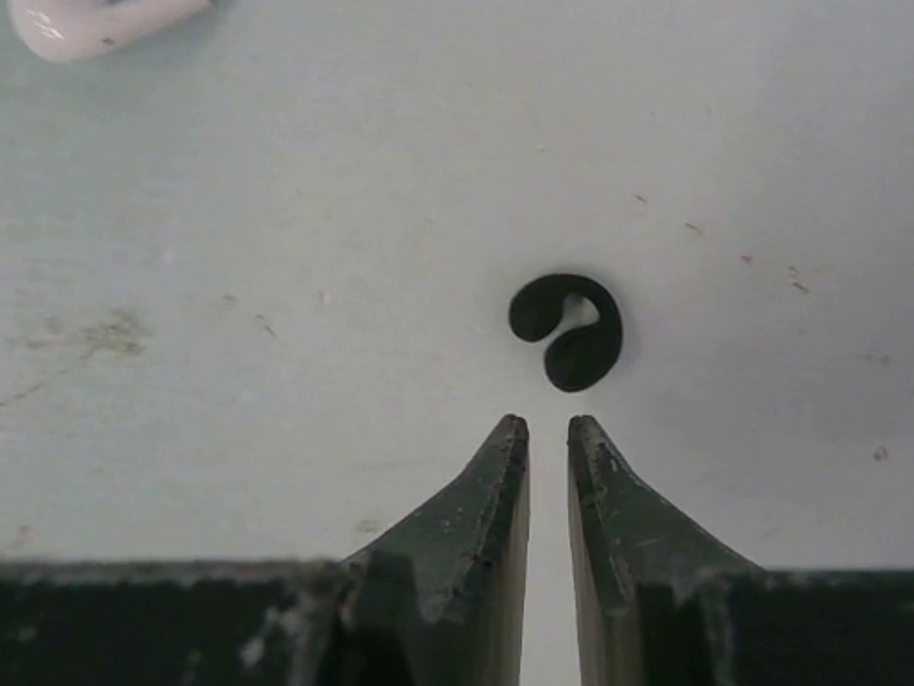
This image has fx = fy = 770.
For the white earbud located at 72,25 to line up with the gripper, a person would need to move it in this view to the right.
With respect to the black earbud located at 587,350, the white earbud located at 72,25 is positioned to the left in the frame.
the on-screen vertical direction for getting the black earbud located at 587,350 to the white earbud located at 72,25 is up
